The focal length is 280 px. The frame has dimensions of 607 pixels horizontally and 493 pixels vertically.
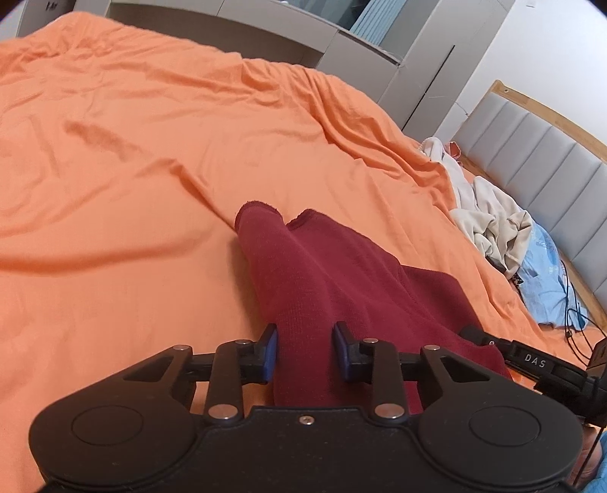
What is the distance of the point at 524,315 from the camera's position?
1.577 ft

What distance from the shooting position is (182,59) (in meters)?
0.613

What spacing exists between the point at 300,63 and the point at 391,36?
78.5 centimetres

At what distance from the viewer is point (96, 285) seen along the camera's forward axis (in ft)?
0.537

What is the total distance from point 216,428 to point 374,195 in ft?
1.656

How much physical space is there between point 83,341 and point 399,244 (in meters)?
0.434

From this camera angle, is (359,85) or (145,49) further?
(359,85)

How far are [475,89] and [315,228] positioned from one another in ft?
6.897

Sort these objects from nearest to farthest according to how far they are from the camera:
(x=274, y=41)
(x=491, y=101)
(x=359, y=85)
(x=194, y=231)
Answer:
(x=194, y=231)
(x=491, y=101)
(x=274, y=41)
(x=359, y=85)

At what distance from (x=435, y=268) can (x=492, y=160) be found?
1.097m

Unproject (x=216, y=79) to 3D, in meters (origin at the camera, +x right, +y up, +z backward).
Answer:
(-0.246, 0.484, -0.616)

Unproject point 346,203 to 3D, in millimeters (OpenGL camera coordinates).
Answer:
(62, 95, -460)

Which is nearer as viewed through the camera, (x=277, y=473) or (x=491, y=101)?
(x=277, y=473)

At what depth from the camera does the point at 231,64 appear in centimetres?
63.3

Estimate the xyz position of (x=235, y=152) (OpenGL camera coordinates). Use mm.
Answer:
(-113, 170, -412)

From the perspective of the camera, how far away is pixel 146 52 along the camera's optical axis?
589 mm

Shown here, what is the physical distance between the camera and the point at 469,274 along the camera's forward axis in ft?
1.448

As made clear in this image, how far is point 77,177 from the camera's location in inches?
9.20

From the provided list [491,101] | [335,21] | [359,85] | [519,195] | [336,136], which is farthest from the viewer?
[335,21]

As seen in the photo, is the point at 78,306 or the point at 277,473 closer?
the point at 277,473

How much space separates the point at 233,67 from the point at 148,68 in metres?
0.244

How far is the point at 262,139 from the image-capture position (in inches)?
19.49

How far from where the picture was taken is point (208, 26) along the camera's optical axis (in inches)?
45.93
